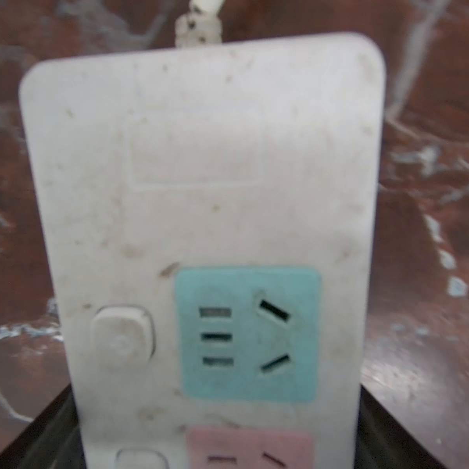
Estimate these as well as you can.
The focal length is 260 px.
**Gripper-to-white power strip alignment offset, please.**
2 mm to the left and 76 mm up to line up with the white power strip.

